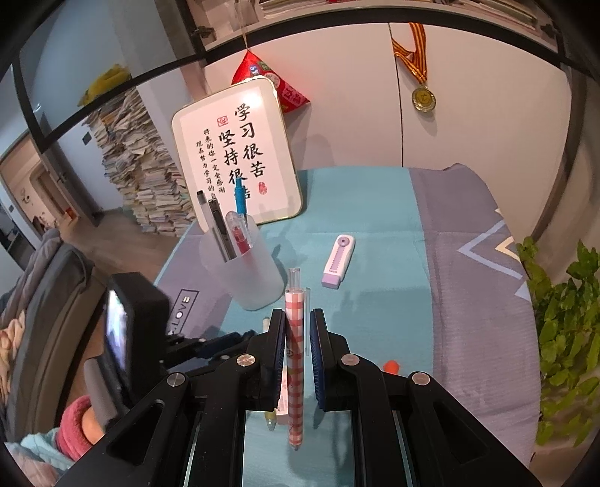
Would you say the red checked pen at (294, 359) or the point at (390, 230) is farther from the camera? point at (390, 230)
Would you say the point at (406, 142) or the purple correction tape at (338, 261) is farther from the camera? point at (406, 142)
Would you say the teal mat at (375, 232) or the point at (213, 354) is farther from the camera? teal mat at (375, 232)
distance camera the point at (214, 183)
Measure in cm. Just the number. 35.3
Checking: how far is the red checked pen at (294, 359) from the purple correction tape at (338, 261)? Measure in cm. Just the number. 17.9
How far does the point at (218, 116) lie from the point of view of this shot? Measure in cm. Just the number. 30.5
